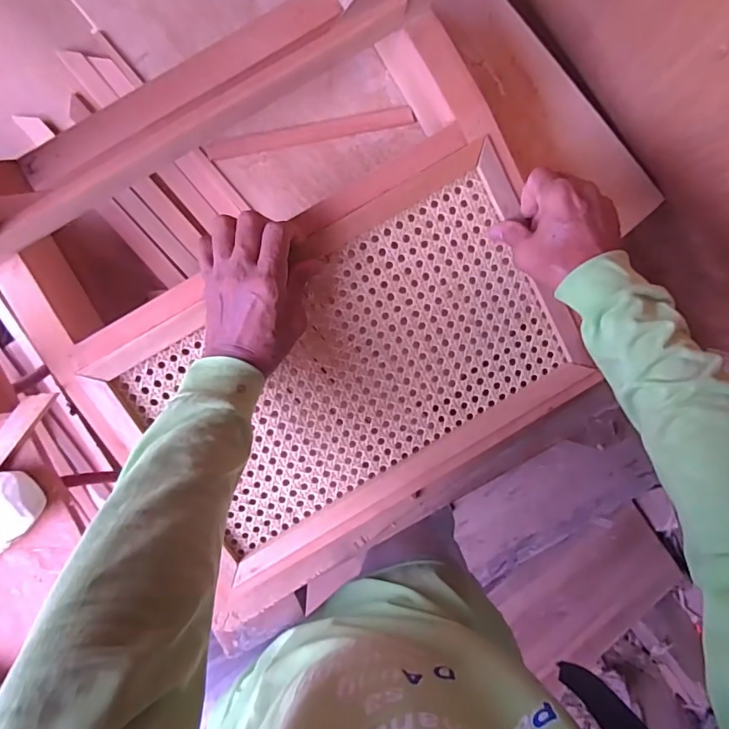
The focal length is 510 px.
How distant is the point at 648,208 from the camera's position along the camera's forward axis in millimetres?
597

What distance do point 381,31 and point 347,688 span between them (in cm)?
55.1

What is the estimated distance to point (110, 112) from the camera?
424 mm

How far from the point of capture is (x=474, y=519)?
1.435 m

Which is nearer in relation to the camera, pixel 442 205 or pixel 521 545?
pixel 442 205

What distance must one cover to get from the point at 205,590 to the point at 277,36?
444 millimetres

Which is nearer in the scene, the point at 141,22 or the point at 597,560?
the point at 141,22

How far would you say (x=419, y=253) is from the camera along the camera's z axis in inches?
19.87

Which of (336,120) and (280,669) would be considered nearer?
(280,669)

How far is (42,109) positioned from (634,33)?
619 millimetres

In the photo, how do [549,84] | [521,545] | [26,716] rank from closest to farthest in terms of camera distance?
[26,716] → [549,84] → [521,545]

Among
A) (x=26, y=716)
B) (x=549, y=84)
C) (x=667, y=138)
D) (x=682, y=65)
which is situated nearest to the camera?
(x=26, y=716)

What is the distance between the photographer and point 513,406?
548 millimetres

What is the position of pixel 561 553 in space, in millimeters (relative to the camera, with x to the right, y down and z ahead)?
(575, 552, 1484)

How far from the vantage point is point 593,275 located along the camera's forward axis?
0.398 metres

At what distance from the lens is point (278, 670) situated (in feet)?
1.602

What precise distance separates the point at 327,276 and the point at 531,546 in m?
1.262

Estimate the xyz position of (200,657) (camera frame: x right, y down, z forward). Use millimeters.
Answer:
(-108, 193, 332)

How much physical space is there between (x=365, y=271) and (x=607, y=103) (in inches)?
14.06

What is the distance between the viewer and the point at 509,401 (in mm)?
547

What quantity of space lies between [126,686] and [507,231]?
453 mm

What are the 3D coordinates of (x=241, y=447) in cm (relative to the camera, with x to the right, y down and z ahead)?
(-9.8, 6.6, 40.5)

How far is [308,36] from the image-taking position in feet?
1.435
